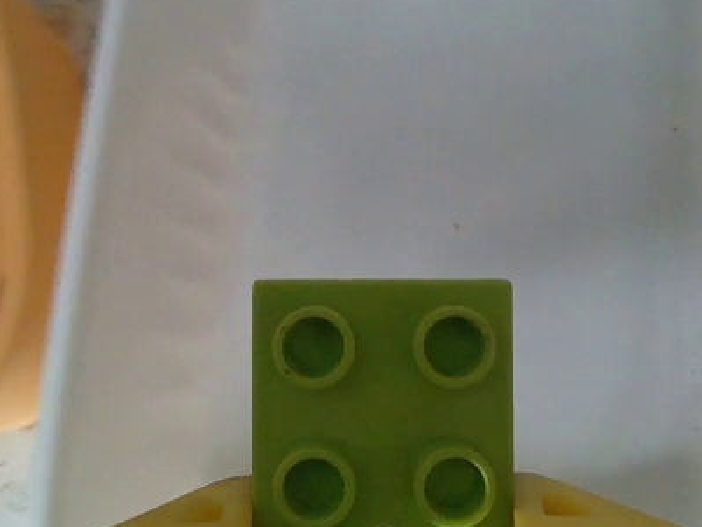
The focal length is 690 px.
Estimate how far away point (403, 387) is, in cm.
8.2
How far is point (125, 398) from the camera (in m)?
0.165
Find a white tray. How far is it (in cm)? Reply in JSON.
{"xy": [541, 97], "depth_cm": 20.5}
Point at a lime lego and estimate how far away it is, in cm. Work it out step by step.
Location: (386, 447)
Endpoints: (254, 477), (512, 477)
Span in pixels = 512 - 254 = 258 px
True span ~ 3.1 cm
Depth = focal length * true span / span in pixels = 690 * 3.1 / 258 = 8.3 cm
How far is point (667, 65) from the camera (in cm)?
20.0
